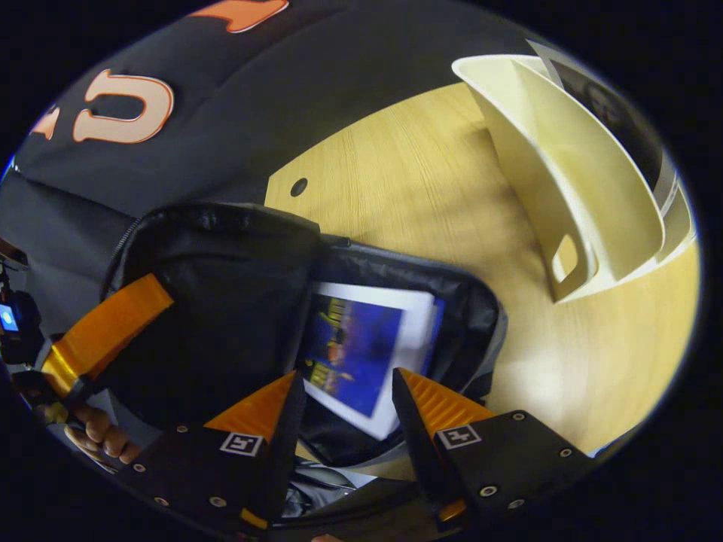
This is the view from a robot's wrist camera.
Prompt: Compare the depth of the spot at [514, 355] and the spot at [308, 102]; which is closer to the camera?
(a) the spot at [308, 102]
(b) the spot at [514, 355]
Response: (b)

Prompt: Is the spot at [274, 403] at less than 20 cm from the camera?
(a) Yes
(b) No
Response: (a)

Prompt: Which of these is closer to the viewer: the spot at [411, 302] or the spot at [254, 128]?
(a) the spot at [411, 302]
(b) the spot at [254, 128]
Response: (a)

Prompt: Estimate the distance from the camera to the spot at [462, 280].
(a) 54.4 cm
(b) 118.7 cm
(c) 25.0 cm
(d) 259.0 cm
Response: (c)

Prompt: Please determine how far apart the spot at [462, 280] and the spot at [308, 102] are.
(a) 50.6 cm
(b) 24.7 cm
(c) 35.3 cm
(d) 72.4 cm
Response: (a)

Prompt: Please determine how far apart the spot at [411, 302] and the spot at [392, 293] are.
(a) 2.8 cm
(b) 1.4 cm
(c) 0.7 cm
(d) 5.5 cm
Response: (a)

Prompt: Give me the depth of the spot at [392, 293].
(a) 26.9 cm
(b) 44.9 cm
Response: (a)

